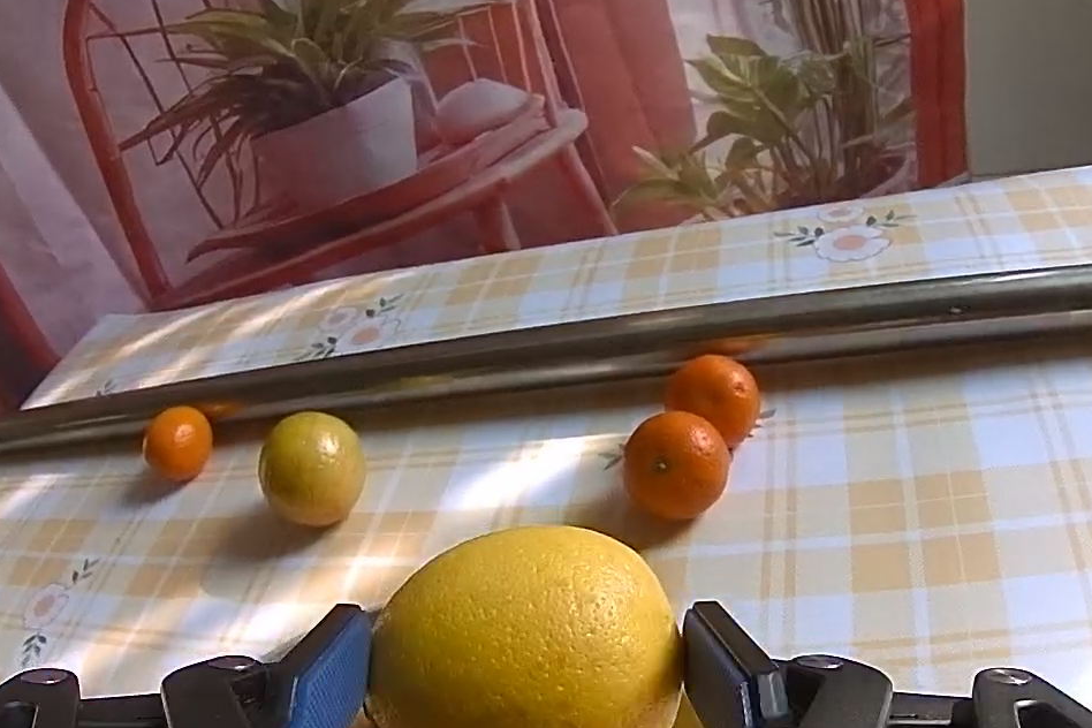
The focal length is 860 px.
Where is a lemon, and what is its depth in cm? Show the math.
Position in the image: (524, 668)
Opposite edges: (371, 665), (681, 665)
Span in pixels = 681 − 371 = 310 px
Real span ≈ 4.8 cm
Depth = focal length × real span / span in pixels = 860 × 4.8 / 310 = 13.3 cm
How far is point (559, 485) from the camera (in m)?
0.342
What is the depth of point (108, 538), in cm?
41.1
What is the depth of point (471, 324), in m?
0.460
